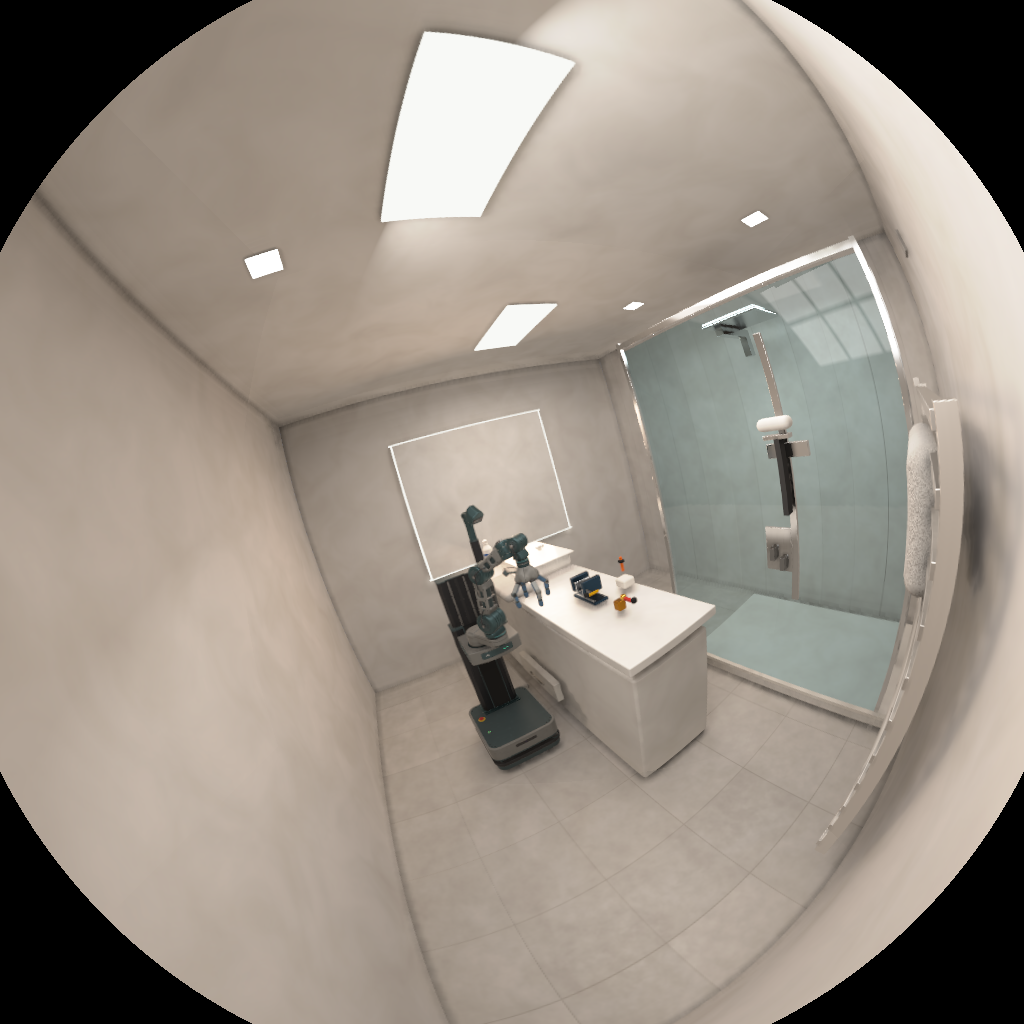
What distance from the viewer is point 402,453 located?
298.2cm

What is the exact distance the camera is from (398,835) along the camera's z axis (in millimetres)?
1285

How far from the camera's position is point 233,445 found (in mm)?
1431

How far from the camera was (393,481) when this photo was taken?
118.05 inches

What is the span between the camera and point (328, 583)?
109.76 inches

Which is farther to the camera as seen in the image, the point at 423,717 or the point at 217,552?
the point at 423,717

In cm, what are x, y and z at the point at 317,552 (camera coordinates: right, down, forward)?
(-173.9, 36.2, 274.7)

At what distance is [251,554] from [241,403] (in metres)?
1.026

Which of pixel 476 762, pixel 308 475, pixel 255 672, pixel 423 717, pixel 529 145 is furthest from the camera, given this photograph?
pixel 308 475

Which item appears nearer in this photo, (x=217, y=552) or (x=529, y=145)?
(x=529, y=145)

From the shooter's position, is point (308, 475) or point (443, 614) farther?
point (443, 614)

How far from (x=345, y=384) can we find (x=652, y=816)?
3.335 meters

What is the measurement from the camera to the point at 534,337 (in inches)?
100.72

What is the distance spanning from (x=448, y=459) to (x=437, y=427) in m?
0.327

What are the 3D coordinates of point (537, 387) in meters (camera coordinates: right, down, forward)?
(0.271, -1.323, 3.511)

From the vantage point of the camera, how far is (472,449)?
3229 mm

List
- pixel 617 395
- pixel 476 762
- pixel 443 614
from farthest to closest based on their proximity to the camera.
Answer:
pixel 617 395
pixel 443 614
pixel 476 762

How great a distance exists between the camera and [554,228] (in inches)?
43.84

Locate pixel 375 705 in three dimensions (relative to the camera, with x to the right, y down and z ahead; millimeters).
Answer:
(-1273, 1804, 2708)

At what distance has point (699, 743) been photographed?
147.0cm

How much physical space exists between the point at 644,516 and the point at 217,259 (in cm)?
435.2

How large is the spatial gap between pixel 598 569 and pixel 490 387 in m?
2.329

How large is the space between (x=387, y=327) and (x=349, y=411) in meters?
1.399
